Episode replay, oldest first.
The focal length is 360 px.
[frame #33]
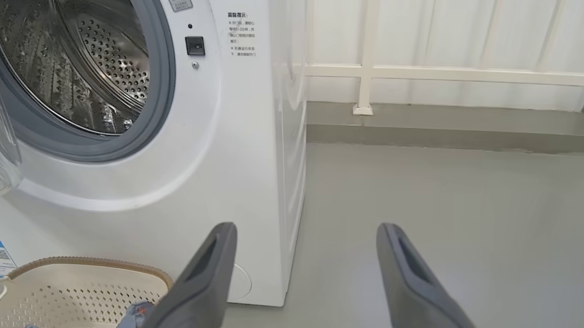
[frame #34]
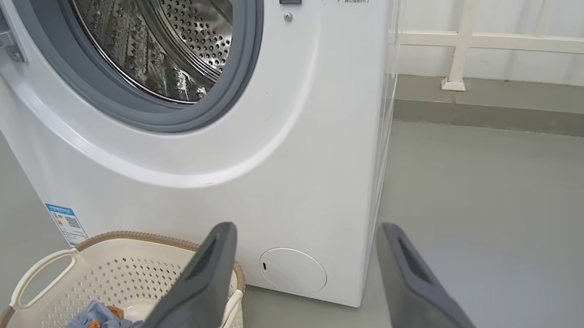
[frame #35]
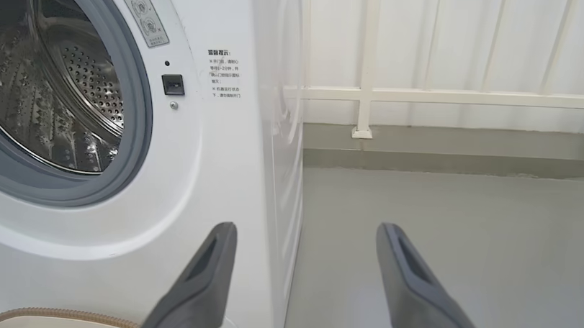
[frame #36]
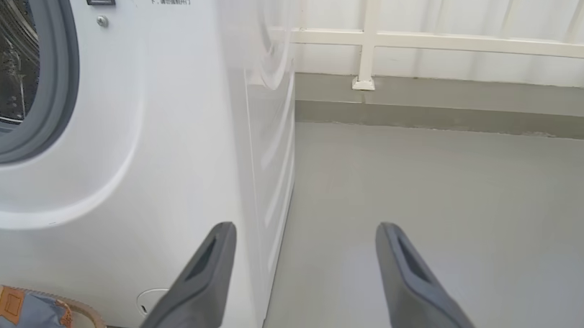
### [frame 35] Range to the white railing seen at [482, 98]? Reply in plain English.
The z-distance from the camera to the white railing seen at [482, 98] is 110.7 centimetres.

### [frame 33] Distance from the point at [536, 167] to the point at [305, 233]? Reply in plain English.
The distance of the point at [305, 233] from the point at [536, 167] is about 76.9 centimetres.

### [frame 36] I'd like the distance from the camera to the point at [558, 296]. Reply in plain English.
The point at [558, 296] is at a depth of 55.6 centimetres.

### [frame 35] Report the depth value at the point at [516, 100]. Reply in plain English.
Along the camera's viewing axis, the point at [516, 100] is 110.3 centimetres out.

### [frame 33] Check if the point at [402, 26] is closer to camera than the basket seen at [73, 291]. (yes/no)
no

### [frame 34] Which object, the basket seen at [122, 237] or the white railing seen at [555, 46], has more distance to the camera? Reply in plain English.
In terms of distance to the camera, between the basket seen at [122, 237] and the white railing seen at [555, 46] the larger belongs to the white railing.

